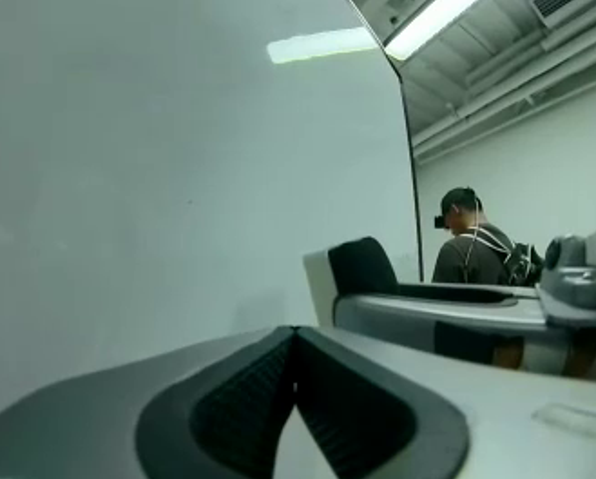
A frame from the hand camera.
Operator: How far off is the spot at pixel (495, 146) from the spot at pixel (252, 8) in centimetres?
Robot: It comes to 235.1 cm.
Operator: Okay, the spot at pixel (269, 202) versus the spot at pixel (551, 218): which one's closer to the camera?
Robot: The spot at pixel (269, 202) is closer.
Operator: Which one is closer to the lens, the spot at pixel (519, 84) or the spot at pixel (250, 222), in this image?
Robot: The spot at pixel (250, 222), by the look of it.
